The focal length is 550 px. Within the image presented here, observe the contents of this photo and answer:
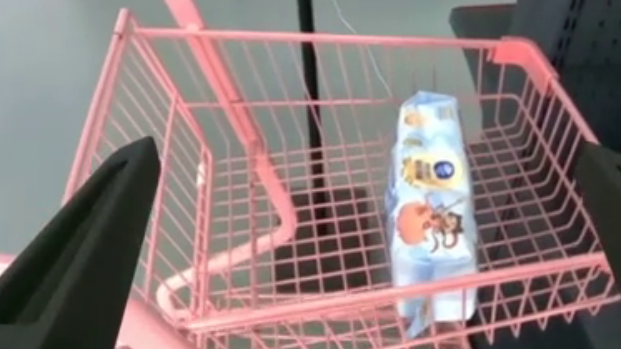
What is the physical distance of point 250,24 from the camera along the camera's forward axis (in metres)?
1.956

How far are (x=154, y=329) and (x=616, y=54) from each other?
0.575 meters

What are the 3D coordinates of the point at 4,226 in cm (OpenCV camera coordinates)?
(-76.8, 13.2, 139.0)

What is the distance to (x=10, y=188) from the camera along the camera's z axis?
4.822 ft

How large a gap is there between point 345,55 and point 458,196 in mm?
1368

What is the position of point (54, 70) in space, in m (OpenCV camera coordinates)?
(-0.825, -0.333, 1.787)

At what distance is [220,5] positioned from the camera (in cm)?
204.4

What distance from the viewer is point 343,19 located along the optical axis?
6.401 ft

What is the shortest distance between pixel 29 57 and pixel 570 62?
1.747 meters

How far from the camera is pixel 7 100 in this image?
1695mm

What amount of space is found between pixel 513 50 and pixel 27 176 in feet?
4.403

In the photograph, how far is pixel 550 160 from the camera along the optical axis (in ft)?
1.902

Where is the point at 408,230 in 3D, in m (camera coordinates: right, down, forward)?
(0.082, 0.047, 0.460)

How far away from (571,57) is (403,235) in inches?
12.71

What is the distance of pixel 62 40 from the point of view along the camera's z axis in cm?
190.2

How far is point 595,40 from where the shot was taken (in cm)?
59.8

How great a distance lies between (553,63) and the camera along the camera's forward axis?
616mm
